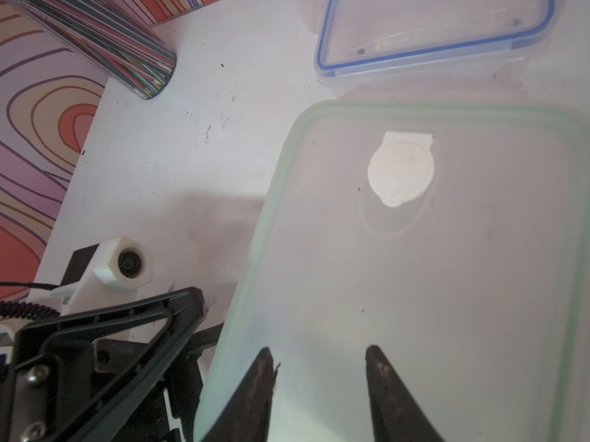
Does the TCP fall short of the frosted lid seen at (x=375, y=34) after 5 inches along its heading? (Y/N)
Y

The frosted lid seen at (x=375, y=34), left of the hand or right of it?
right

